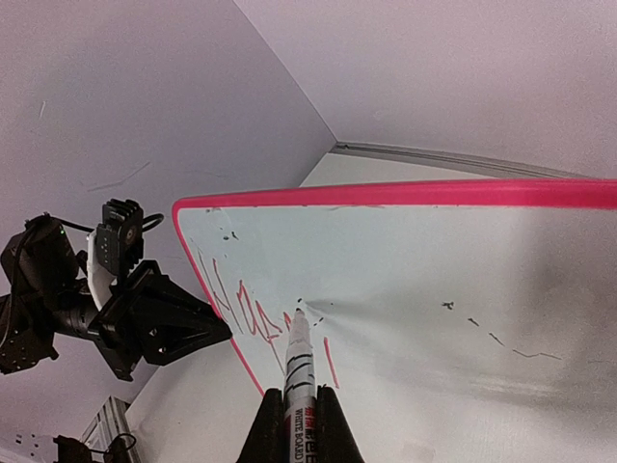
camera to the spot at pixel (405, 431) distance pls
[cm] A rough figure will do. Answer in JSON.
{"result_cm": 15}
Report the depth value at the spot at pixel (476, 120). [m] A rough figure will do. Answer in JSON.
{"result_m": 0.42}
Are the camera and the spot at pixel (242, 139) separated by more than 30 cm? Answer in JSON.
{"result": true}
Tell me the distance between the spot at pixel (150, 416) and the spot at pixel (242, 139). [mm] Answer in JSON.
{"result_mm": 547}
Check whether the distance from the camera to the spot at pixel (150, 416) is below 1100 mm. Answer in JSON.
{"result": true}
